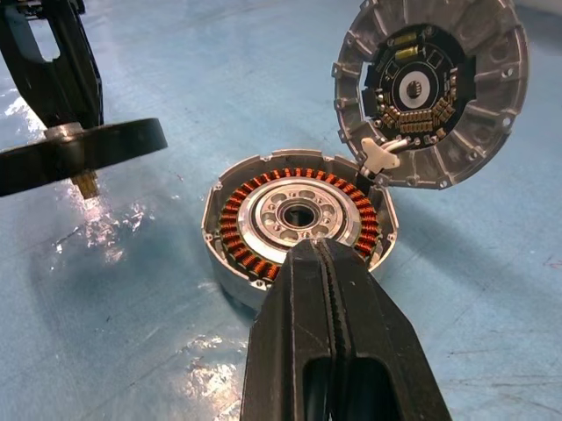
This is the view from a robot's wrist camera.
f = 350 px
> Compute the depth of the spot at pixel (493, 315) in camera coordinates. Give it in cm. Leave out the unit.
17.0
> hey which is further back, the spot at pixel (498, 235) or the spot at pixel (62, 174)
spot at pixel (498, 235)
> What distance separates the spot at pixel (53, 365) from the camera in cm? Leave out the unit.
15.4
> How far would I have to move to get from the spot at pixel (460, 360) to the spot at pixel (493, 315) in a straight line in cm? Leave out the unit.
3.2
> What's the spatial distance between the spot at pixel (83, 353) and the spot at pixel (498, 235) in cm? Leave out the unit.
23.2
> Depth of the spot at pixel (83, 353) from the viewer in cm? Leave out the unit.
15.8
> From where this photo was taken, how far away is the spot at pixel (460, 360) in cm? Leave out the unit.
15.5
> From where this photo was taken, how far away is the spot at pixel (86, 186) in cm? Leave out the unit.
17.0
